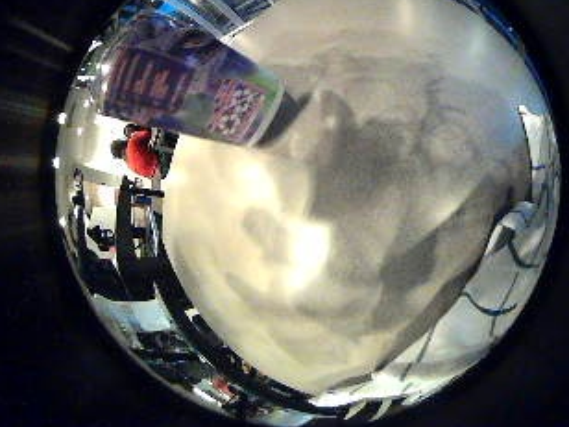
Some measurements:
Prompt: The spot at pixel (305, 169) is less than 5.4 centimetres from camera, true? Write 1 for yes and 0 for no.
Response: 0

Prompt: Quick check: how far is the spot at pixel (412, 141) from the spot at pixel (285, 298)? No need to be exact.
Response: approx. 15 centimetres

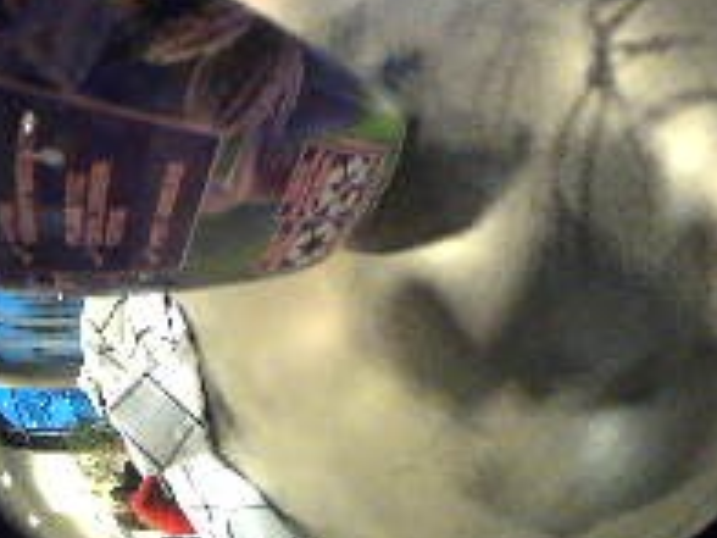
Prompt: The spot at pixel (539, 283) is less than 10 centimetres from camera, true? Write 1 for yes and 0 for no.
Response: 1

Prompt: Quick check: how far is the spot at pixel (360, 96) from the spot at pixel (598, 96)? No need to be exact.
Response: approx. 7 centimetres

